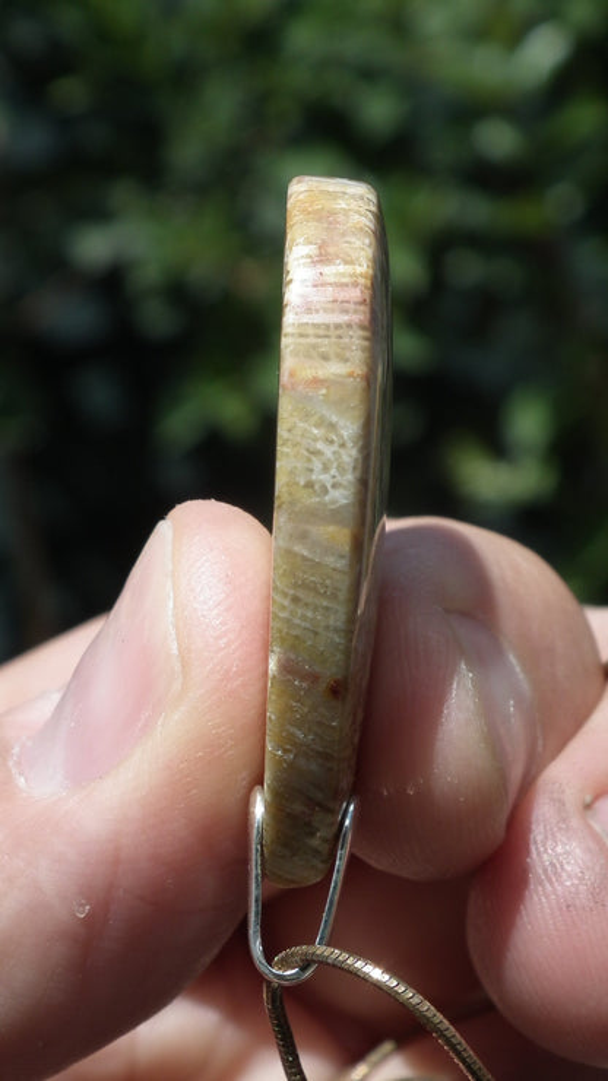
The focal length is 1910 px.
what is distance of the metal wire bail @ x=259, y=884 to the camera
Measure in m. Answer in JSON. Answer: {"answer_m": 0.101}
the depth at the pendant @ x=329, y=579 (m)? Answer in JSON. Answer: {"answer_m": 0.091}
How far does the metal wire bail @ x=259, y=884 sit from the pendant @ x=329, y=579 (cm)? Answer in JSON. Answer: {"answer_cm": 1.9}
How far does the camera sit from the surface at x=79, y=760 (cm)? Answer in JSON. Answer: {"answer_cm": 10.4}
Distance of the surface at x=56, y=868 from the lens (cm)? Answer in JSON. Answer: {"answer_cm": 10.0}
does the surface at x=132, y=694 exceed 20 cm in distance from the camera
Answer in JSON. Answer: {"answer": false}
